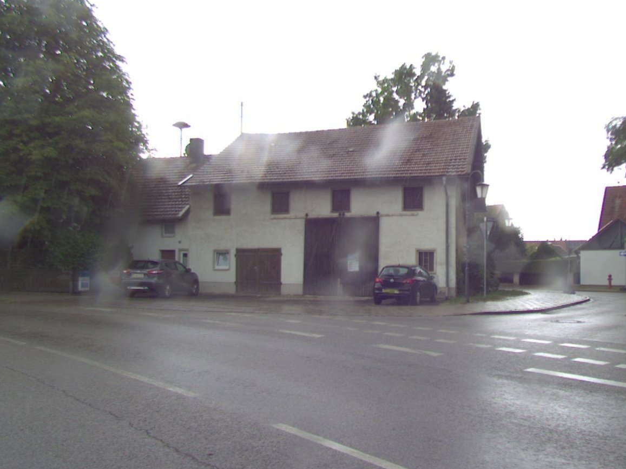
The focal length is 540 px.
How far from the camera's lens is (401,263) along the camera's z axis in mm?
23747

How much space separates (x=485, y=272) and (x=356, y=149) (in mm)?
8863

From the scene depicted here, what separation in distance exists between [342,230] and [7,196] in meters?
13.8

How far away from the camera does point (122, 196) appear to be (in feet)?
87.3

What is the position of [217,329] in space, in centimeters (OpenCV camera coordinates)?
(-210, 207, 1233)

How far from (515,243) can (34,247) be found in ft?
129

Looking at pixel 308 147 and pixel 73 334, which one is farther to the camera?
pixel 308 147

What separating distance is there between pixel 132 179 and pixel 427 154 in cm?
1457

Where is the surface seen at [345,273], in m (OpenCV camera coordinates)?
(1.54, 1.72, 24.61)

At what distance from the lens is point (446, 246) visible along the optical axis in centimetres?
2294

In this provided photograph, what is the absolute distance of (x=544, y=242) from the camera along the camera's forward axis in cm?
6832

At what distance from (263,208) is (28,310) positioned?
10.9 m

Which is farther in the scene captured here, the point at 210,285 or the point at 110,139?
the point at 210,285

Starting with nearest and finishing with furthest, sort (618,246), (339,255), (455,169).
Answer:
(455,169) < (339,255) < (618,246)

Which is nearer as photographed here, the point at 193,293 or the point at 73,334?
the point at 73,334

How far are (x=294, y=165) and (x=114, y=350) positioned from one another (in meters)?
18.3

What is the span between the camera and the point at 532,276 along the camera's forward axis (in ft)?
142

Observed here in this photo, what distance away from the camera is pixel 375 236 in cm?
2423

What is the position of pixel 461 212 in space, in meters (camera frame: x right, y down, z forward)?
(7.20, -1.03, 25.47)

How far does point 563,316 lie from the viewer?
573 inches

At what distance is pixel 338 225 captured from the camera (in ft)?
81.7

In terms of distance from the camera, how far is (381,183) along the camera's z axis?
24363 millimetres

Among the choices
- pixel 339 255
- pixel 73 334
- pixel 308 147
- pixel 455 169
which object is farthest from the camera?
pixel 308 147
